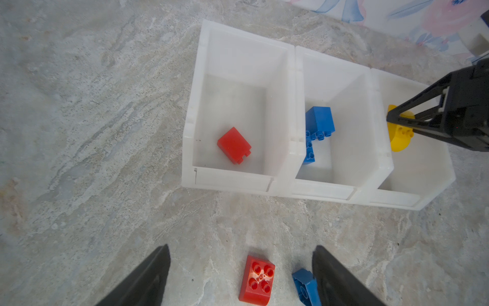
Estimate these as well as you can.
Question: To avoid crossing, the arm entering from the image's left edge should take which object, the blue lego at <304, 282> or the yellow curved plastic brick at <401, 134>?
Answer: The blue lego.

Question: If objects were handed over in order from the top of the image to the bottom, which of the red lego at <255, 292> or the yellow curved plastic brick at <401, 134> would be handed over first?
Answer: The yellow curved plastic brick.

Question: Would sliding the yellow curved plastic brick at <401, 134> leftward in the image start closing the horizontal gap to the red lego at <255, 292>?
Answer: Yes.

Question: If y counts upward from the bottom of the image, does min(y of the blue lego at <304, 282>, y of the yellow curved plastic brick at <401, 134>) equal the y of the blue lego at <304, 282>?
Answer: Yes.

